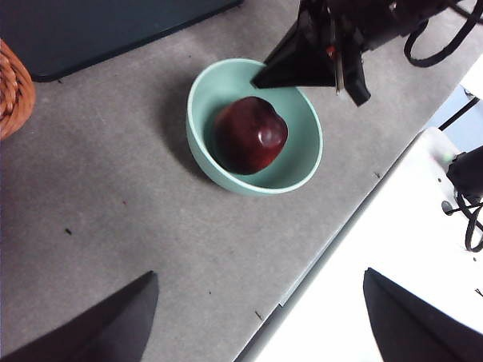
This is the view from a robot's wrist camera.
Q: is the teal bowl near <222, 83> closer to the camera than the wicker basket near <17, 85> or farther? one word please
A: farther
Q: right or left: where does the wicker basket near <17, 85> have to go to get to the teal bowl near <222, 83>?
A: right
